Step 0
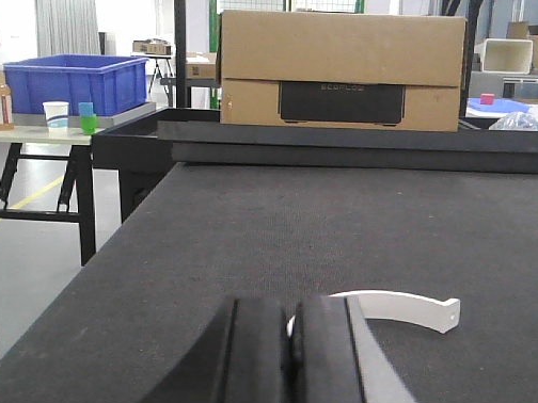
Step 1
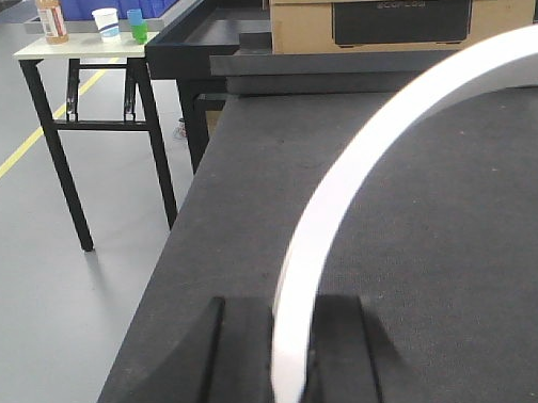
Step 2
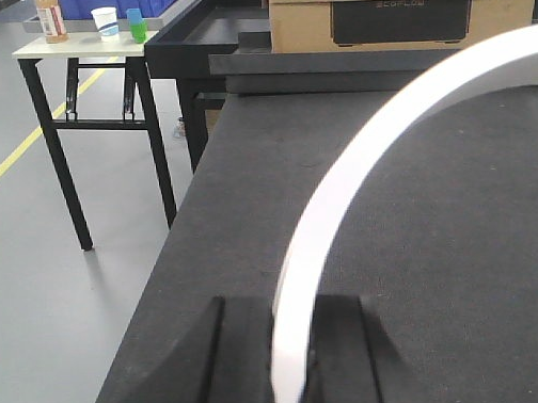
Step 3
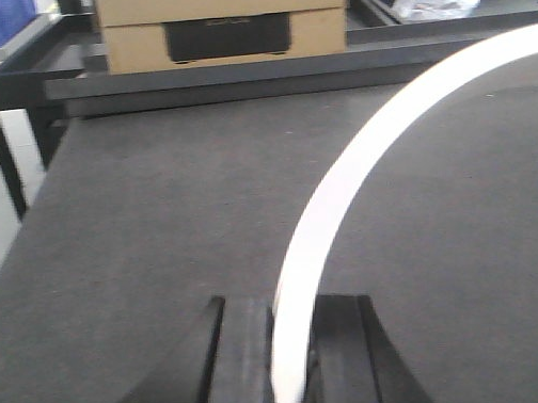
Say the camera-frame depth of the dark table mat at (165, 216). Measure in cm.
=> Roughly 71.5 centimetres.
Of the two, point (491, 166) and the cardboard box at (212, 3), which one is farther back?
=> Looks like the cardboard box at (212, 3).
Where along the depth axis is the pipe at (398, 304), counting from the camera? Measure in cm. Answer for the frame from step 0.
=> 46.5 centimetres, roughly.
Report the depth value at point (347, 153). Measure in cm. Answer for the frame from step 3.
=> That's 11.3 centimetres.
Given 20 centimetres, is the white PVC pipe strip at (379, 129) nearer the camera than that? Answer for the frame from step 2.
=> yes
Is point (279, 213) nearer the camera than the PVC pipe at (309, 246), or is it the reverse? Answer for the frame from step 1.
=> The PVC pipe at (309, 246) is closer.
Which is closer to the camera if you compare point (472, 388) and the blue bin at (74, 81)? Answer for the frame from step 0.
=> That's point (472, 388).
